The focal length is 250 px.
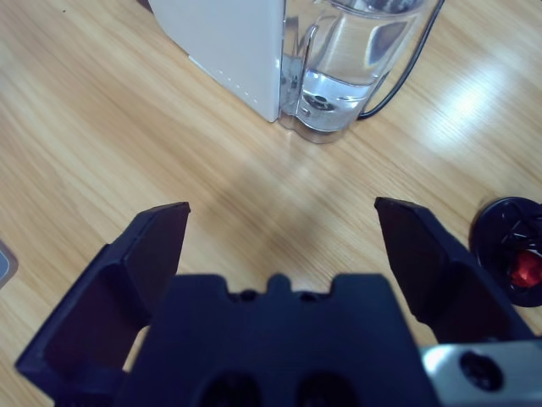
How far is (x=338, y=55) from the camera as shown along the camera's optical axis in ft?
0.534

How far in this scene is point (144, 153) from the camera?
25.6 centimetres

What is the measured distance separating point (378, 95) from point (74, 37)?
35.5 cm

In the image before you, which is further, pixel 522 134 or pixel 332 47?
pixel 522 134

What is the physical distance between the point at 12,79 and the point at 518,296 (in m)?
0.582

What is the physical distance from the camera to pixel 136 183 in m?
0.250

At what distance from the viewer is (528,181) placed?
0.269 metres

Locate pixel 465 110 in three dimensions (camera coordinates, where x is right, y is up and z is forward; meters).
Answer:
(0.212, 0.119, 0.282)

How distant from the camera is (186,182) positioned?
253mm

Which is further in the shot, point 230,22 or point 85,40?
point 85,40

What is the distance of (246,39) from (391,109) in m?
0.176

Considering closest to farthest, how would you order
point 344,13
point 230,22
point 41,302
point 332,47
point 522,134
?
point 344,13, point 332,47, point 230,22, point 41,302, point 522,134

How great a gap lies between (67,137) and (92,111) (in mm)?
37

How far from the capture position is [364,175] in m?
0.263

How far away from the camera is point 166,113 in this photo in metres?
0.266

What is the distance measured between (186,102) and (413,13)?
0.221 meters

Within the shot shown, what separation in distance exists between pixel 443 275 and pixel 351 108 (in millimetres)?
180

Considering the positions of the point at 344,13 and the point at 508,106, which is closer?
the point at 344,13

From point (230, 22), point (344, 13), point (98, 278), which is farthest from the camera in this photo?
point (230, 22)

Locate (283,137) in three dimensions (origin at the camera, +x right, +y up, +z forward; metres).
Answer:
(0.005, 0.082, 0.267)

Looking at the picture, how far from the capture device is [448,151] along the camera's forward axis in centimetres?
27.2

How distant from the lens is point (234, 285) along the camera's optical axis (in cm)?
23.7

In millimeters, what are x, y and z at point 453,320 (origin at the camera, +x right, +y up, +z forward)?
(54, -32, 77)
